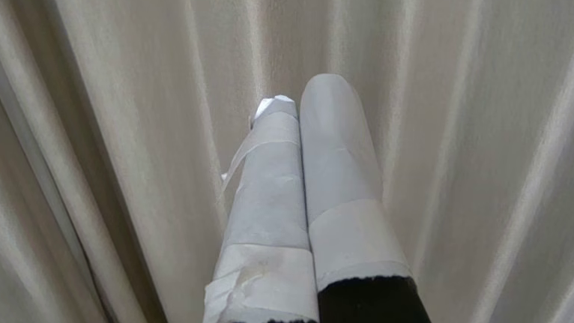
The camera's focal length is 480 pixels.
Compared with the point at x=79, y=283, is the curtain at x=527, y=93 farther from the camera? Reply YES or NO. NO.
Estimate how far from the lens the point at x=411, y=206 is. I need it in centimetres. About 73.6 cm.
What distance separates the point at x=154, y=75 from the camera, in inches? About 22.3 in.
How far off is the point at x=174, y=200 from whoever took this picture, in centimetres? About 68.7 cm.
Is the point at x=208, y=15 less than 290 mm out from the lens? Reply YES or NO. NO.
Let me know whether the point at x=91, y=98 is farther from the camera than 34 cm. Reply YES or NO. YES.
